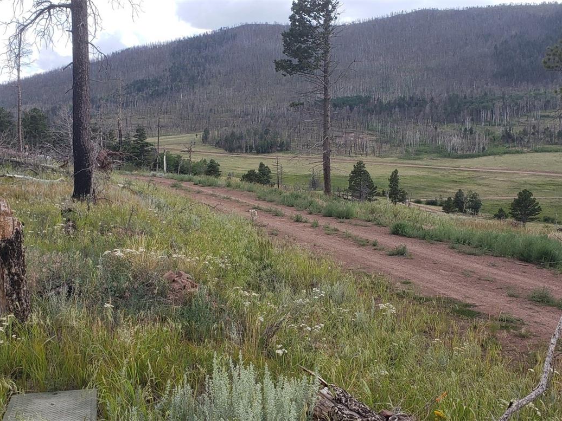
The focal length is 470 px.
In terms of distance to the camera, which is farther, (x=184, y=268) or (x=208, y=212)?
(x=208, y=212)

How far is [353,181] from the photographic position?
52.2m

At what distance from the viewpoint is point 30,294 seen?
14.7ft

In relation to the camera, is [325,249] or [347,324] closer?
[347,324]

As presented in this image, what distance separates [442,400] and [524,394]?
91 centimetres

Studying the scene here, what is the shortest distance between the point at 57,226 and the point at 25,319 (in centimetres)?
353

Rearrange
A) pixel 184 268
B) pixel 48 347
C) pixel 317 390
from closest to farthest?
pixel 317 390, pixel 48 347, pixel 184 268

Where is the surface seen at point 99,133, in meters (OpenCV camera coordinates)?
(-8.04, -3.47, 21.65)

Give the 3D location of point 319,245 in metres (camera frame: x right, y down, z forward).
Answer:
(0.93, 0.83, 11.16)

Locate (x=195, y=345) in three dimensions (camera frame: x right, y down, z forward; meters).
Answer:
(-0.69, 1.11, 3.90)

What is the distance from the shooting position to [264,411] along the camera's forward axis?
110 inches

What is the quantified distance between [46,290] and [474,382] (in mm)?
4134

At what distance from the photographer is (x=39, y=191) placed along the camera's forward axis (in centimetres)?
1167

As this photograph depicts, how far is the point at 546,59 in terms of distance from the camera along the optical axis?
55.0 ft

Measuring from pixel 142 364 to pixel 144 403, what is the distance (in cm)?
58

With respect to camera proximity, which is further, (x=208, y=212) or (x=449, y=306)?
(x=208, y=212)

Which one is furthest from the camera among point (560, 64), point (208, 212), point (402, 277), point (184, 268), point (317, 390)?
point (560, 64)

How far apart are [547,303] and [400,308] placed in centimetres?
259

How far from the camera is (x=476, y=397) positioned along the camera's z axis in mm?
3664

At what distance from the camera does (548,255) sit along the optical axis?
9.87 m

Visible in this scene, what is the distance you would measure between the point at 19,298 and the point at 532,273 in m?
8.69

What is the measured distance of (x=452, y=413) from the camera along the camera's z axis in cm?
341

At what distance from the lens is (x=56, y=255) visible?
19.1ft
